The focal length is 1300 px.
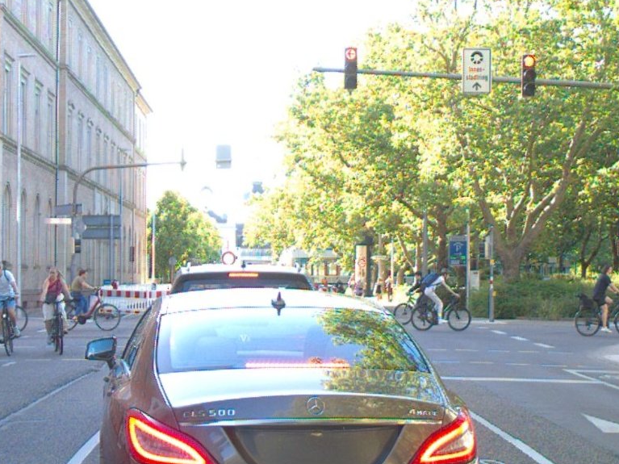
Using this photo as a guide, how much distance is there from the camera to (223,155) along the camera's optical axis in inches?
1893

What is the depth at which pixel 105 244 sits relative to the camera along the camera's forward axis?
72872mm

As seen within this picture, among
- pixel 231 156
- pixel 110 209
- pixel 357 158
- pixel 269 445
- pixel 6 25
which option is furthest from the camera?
pixel 110 209

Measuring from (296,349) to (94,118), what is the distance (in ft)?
204

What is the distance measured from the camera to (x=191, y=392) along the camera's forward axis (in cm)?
567

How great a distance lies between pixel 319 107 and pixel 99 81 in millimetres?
12079

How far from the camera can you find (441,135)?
5428 centimetres

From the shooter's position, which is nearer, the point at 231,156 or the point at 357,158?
the point at 231,156

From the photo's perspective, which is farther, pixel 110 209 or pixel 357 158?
pixel 110 209

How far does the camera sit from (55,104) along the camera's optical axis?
56.1 m

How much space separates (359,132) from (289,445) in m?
61.8

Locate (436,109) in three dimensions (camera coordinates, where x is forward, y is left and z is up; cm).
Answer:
(4769, -462, 426)

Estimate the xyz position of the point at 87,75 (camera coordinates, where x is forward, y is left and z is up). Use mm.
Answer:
(64035, 10898, 7332)

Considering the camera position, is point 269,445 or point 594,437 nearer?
point 269,445

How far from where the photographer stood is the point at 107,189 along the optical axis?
72380 millimetres

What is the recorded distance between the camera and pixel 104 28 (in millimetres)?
66143

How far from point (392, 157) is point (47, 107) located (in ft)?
62.1

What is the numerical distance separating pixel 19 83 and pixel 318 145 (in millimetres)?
29210

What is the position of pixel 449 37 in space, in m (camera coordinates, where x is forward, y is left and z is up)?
(49.19, -5.27, 6.96)

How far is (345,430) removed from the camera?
5690mm

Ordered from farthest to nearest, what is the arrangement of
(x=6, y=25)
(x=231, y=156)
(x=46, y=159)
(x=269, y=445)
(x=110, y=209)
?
(x=110, y=209) > (x=46, y=159) > (x=231, y=156) > (x=6, y=25) > (x=269, y=445)

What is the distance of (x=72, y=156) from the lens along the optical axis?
59.3 metres

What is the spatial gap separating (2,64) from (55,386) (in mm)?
27525
